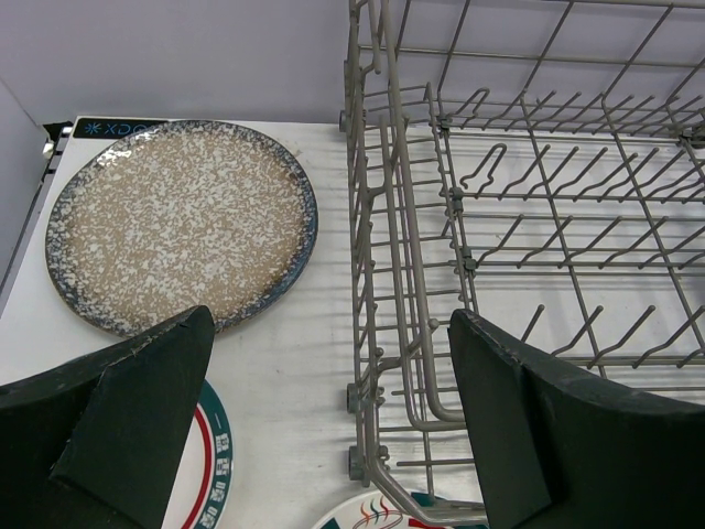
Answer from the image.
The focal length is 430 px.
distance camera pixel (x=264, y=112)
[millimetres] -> Pixel (x=264, y=112) appears at a camera distance of 547 millimetres.
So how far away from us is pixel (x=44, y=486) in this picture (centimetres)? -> In this image, the depth of pixel (x=44, y=486) is roughly 7.0 centimetres.
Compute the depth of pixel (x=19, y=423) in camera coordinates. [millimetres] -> Measured from the camera, pixel (x=19, y=423) is 64 millimetres away.
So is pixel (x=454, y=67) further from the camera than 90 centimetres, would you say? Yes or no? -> no
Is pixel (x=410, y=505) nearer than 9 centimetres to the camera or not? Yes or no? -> no
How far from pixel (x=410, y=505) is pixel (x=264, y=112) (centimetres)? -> Measured in 3D, the distance from pixel (x=264, y=112) to pixel (x=410, y=505) is 47.5 centimetres.
